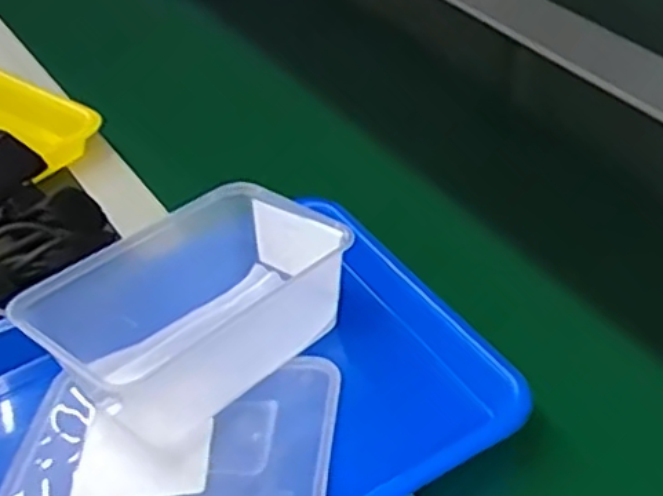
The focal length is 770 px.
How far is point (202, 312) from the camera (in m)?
0.43
